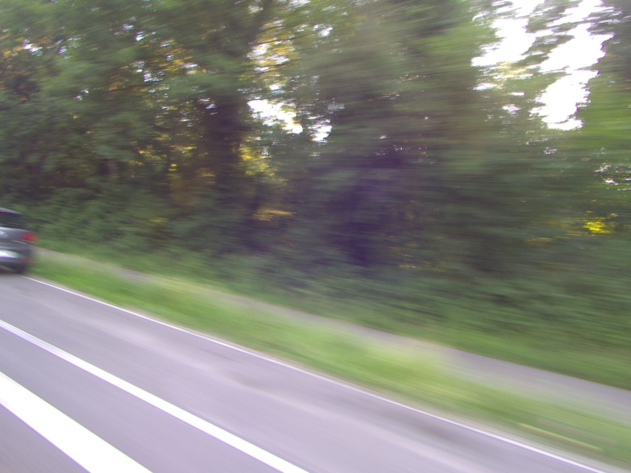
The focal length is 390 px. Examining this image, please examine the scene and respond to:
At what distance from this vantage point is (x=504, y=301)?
9.09m

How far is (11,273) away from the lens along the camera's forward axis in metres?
9.39

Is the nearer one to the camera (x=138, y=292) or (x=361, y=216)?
(x=138, y=292)

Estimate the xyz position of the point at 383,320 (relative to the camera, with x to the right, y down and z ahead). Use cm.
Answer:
(153, 182, 864)

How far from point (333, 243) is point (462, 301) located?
4.13 metres

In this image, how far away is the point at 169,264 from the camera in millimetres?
14154

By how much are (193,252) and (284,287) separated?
14.4 feet

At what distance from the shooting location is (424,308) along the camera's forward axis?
9017 mm

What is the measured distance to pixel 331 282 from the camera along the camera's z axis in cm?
1055

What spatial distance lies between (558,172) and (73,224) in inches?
737

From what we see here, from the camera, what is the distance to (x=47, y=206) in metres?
20.3

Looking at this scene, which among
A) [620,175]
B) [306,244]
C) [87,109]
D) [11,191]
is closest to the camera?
[620,175]

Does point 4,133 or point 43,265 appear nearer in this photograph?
point 43,265

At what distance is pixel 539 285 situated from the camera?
8704mm

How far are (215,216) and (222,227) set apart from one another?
0.85 metres

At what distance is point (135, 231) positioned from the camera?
16.1 meters

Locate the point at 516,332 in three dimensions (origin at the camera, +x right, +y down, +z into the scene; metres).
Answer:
(4.28, 1.96, 8.13)

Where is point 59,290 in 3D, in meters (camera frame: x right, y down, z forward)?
(-5.16, 1.06, 8.01)

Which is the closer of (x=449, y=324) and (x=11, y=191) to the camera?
(x=449, y=324)

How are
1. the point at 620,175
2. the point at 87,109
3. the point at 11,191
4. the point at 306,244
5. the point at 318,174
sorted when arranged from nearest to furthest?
the point at 620,175 → the point at 318,174 → the point at 306,244 → the point at 87,109 → the point at 11,191

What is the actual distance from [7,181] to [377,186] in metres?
19.6

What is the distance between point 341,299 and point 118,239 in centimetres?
1153

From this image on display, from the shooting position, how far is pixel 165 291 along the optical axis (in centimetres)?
767
